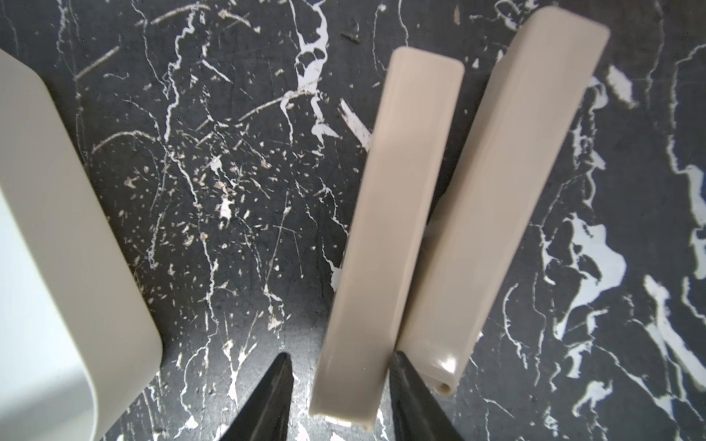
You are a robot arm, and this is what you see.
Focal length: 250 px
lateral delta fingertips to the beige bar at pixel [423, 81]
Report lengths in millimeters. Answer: The left/right gap between the gripper fingers and the beige bar at pixel [423, 81] measures 27 millimeters right.
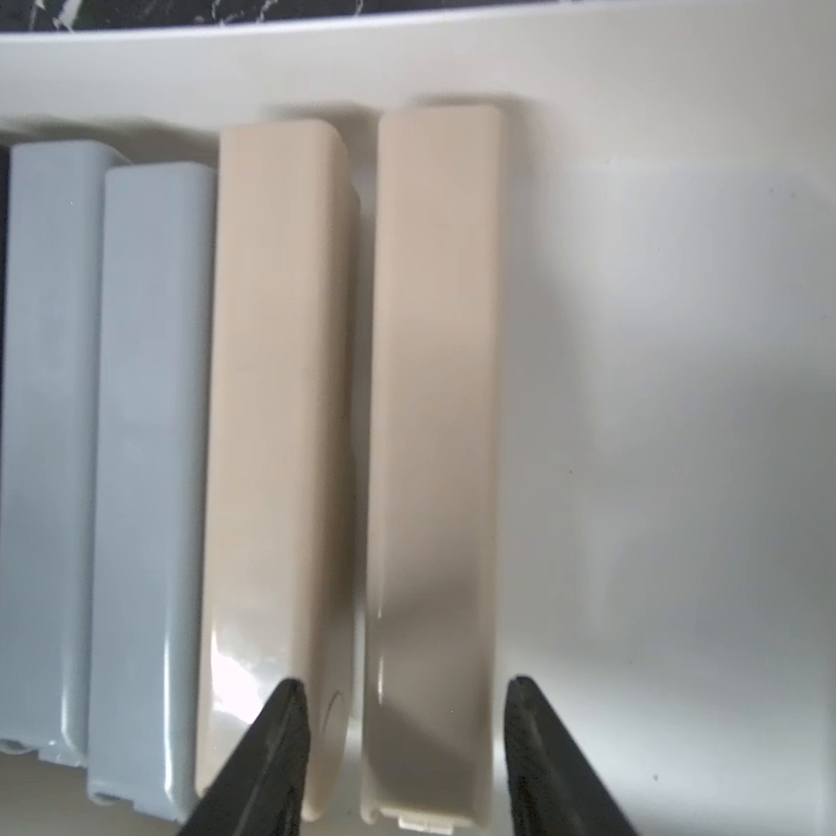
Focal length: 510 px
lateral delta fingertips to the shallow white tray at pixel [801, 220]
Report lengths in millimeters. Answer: The left/right gap between the gripper fingers and the shallow white tray at pixel [801, 220] measures 95 millimeters right.
